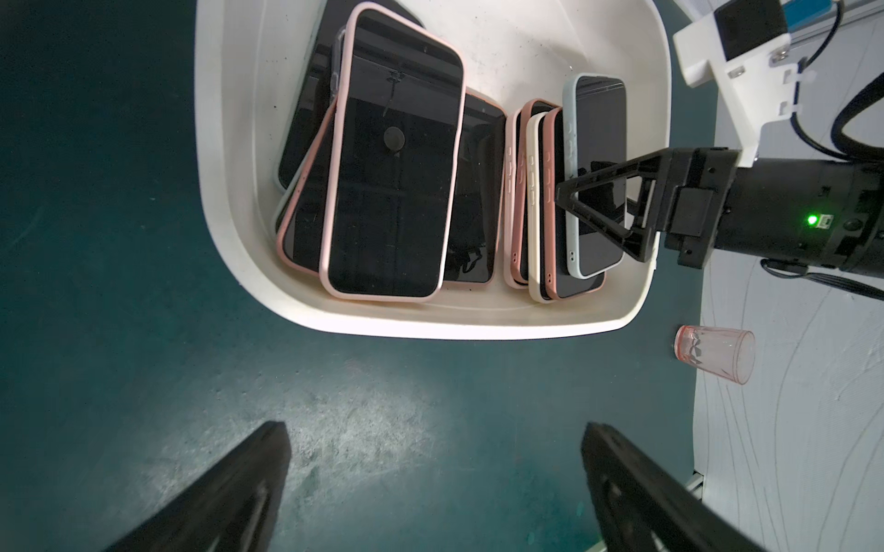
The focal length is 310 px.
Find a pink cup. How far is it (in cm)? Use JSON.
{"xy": [715, 354], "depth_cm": 44.3}
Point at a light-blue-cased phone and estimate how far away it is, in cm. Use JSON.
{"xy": [597, 120], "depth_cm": 25.4}
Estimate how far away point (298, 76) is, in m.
0.195
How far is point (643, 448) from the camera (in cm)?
45.5
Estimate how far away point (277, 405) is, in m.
0.202
